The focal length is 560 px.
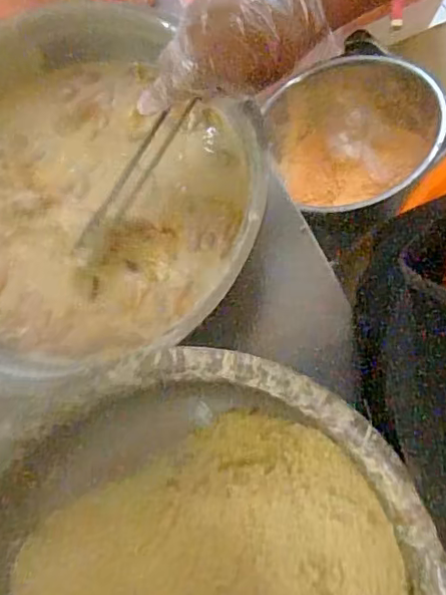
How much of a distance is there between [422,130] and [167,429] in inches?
30.72

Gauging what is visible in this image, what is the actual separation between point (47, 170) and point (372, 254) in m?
0.329

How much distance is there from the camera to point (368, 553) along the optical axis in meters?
0.496

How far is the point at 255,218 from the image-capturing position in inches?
18.12

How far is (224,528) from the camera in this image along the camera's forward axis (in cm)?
55.4

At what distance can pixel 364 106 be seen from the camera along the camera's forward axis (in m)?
1.082

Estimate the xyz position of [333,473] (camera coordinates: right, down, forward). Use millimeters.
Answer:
(95, 140, 510)

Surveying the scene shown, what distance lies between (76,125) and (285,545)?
17.16 inches

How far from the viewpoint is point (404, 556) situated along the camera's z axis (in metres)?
0.475

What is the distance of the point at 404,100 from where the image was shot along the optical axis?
105.5 centimetres

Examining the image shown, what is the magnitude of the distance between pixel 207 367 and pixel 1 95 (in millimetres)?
357

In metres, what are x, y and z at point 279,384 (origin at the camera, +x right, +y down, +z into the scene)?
(0.043, 0.060, 0.441)

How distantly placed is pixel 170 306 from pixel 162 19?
10.64 inches

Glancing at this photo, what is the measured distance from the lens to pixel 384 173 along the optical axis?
1.022m

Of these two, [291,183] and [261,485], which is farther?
[291,183]

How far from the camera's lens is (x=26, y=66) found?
563 mm

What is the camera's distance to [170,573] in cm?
55.7

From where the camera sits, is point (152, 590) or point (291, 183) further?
point (291, 183)

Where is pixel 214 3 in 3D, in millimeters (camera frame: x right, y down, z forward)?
(-7, -219, 388)

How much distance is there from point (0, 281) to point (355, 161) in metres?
0.728
